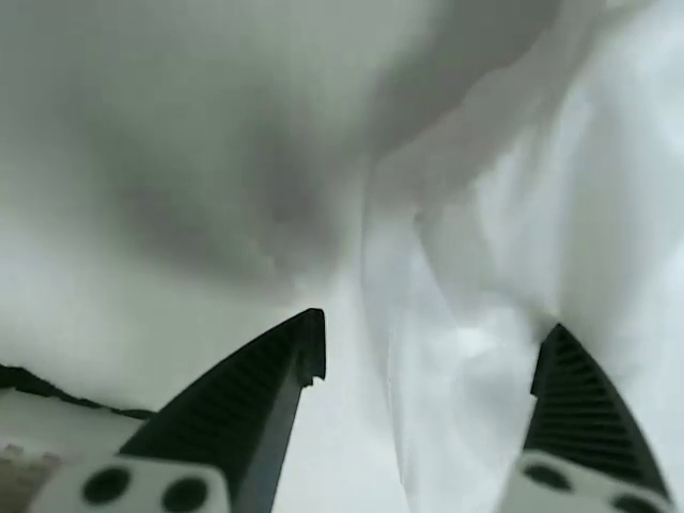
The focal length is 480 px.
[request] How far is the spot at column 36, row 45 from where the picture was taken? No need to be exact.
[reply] approx. 10cm
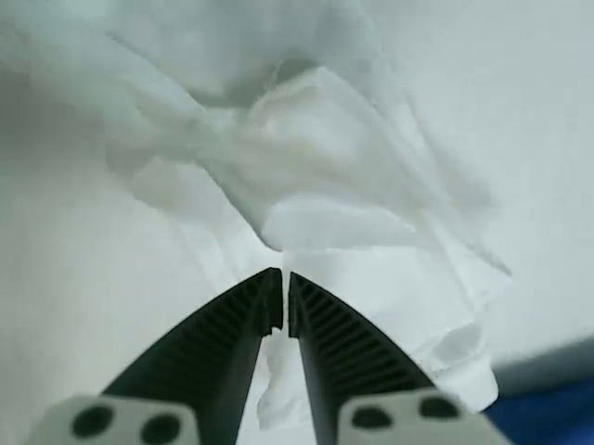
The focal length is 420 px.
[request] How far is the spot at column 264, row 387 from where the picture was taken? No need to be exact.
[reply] approx. 21cm
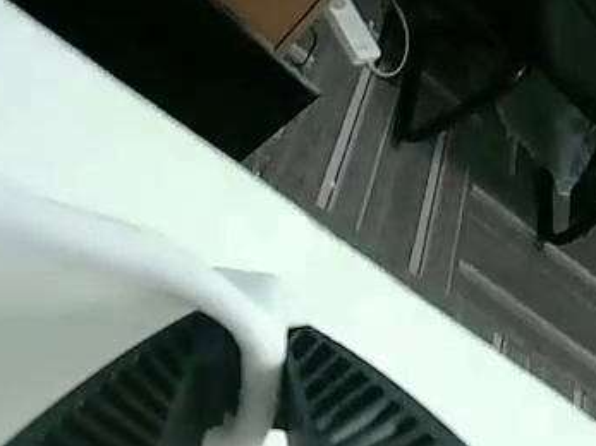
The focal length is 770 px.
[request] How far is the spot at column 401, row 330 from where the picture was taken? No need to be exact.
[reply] approx. 41cm
